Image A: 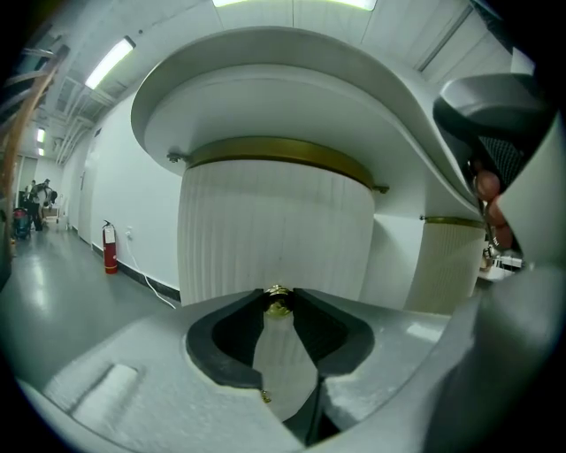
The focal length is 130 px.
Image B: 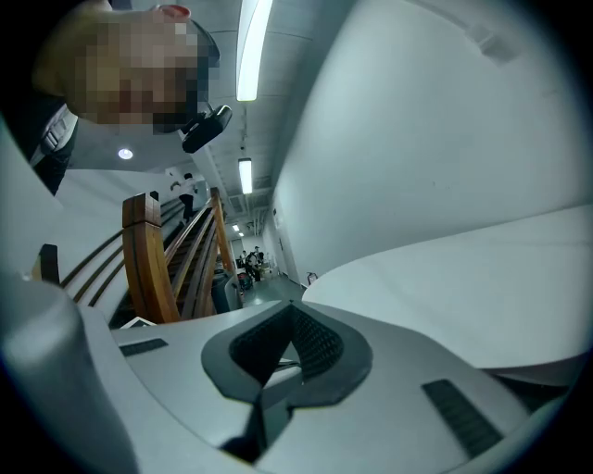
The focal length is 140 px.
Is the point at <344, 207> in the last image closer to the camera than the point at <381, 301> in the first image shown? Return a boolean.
false
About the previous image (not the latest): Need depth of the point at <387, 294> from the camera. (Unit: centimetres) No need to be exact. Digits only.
70
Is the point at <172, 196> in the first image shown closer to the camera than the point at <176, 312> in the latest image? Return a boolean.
false
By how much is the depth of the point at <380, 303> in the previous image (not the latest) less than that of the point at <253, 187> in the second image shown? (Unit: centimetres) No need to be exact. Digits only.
268
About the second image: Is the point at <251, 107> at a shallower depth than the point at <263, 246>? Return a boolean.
true
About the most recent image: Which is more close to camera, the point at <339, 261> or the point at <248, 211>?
point at <339, 261>
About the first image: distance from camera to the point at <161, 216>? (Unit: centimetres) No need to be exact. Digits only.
75
